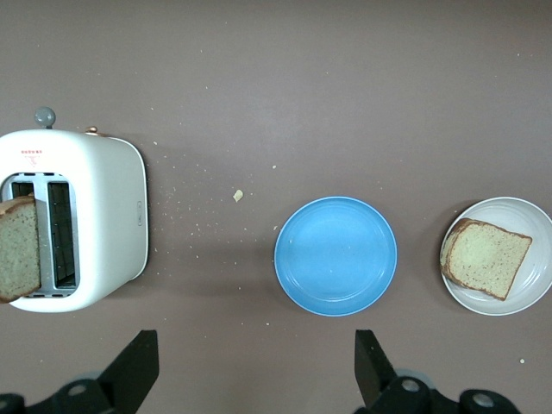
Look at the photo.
Distance of the beige plate at 535,218 from the lens?
Answer: 54.9cm
For my depth test, please say which of the white toaster at 99,220 and the blue plate at 335,255 is the farther object.
Answer: the blue plate
depth from camera for the surface at 197,300
Answer: 56.8cm
